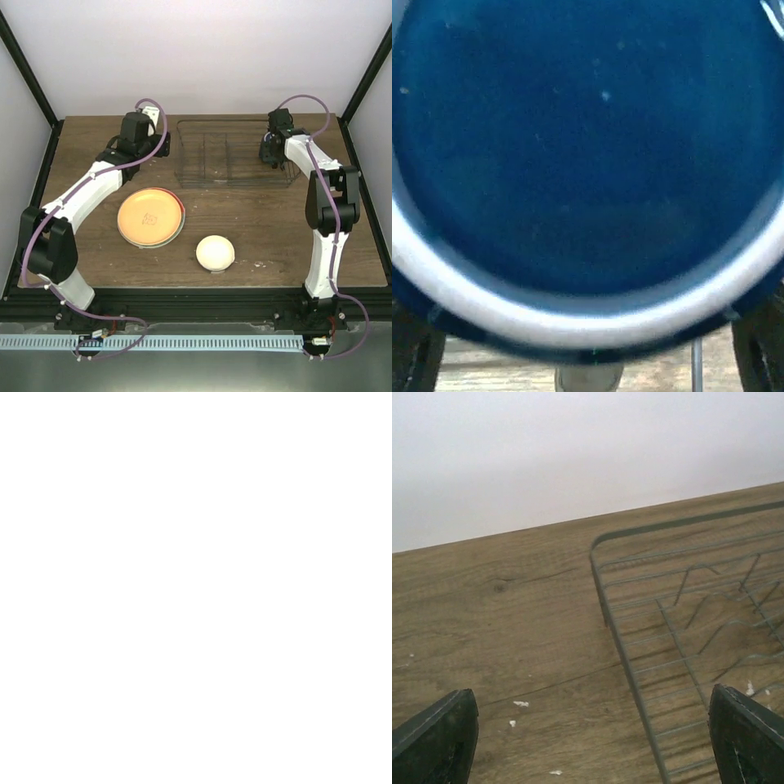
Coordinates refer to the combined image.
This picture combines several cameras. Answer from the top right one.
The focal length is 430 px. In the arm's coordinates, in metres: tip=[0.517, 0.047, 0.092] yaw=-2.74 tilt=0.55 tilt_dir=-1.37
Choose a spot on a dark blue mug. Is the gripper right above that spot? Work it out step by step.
Dark blue mug: pixel (585, 94)
Where the gripper would land: (566, 246)
Offset right in the picture ~ -0.005 m (measured in the arm's xy plane; from this camera angle, the point appears right of the landing spot)
Offset up in the picture ~ 0.037 m
Picture right, in the arm's axes = (cos(yaw), sin(yaw)) = (cos(-2.74), sin(-2.74)) = (-0.920, -0.391)
Picture up, in the arm's axes = (-sin(yaw), cos(yaw)) = (0.391, -0.920)
Move = offset right * picture right + offset up * picture up = -0.005 * (-0.920, -0.391) + 0.037 * (0.391, -0.920) = (0.019, -0.032) m
New position = tip + move = (0.517, 0.047) + (0.019, -0.032) = (0.536, 0.015) m
Length of the move = sqrt(0.019**2 + (-0.032)**2) = 0.037 m
Lined up (within 0.02 m)? 0.037 >= 0.02, so no
